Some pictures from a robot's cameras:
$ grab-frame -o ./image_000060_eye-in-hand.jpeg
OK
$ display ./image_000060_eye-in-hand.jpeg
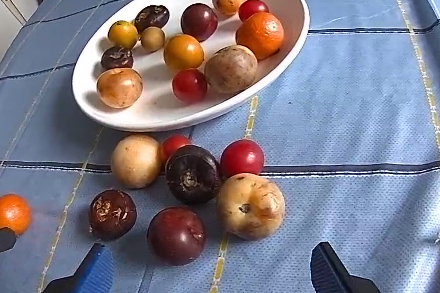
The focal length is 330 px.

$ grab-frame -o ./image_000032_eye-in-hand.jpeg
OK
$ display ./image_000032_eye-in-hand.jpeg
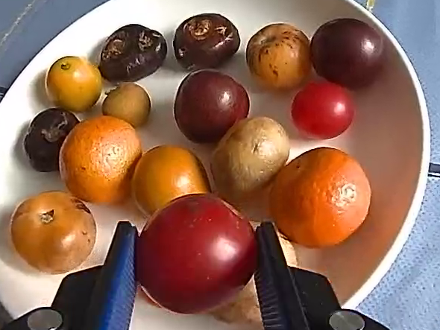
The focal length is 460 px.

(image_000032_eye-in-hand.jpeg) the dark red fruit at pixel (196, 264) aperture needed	2.8 cm.
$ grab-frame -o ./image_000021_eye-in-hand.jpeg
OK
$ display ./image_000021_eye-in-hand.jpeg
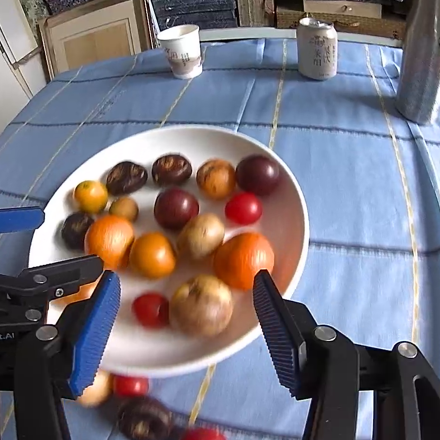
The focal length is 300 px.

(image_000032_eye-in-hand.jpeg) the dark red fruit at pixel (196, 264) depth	10.5 cm.
